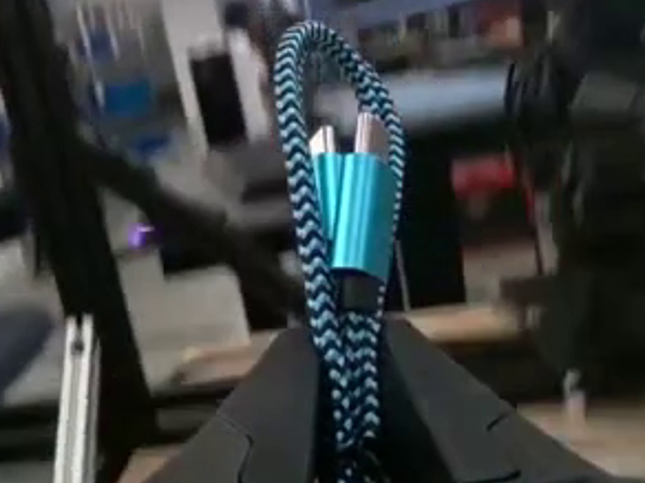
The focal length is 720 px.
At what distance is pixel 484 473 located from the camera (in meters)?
0.064

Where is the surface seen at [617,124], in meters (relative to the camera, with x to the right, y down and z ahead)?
(0.154, -0.062, 0.386)

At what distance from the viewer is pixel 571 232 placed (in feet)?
1.518

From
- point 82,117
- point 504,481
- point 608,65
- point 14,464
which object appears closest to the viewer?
point 504,481

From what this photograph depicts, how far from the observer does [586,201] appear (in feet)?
1.449

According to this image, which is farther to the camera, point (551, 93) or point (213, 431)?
point (551, 93)

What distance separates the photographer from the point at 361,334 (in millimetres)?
95

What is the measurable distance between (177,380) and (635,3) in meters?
0.429

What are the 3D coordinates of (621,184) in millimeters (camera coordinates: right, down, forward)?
(175, -34, 433)

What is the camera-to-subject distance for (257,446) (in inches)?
2.61

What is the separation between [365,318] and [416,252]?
831 millimetres

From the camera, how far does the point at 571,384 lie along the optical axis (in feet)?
1.564

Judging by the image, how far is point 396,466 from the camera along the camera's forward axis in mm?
84

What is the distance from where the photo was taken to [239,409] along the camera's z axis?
0.074 meters

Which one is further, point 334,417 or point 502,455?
point 334,417

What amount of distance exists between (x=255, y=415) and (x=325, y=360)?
0.021 meters

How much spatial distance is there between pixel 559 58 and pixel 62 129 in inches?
12.25
